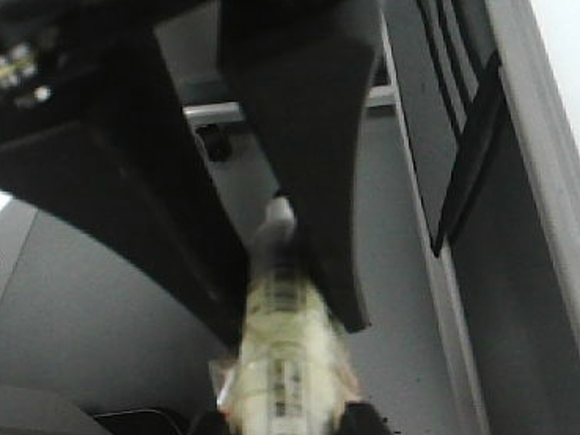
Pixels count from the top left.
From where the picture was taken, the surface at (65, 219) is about 118 mm away.
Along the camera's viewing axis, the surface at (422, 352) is 1134 mm out.
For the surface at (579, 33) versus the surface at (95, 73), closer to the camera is the surface at (95, 73).
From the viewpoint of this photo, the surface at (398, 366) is 1125 mm away.
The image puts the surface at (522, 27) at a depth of 343 mm.
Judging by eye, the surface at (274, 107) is 107 mm from the camera.
